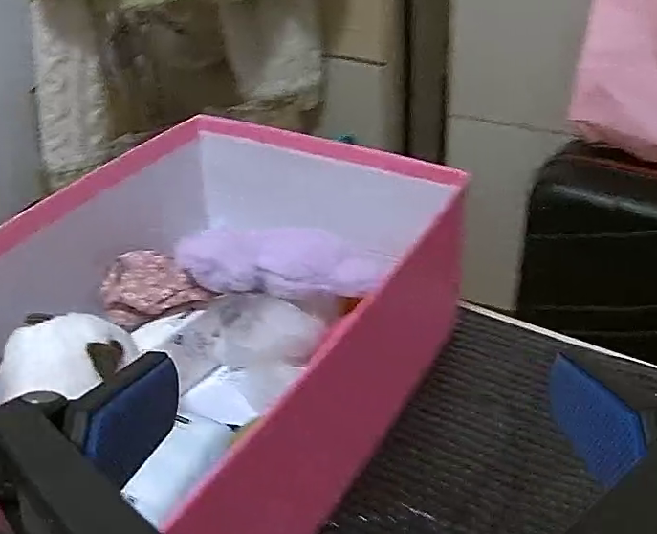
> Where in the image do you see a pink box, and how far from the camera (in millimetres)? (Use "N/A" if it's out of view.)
<373, 305>, 316 mm
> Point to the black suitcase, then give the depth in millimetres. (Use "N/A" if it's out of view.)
<641, 257>, 901 mm
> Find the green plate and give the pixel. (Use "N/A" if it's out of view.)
N/A
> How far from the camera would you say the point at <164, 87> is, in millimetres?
approximately 1581 mm
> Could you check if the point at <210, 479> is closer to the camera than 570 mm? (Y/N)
Y
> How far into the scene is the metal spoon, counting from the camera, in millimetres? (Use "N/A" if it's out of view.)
N/A
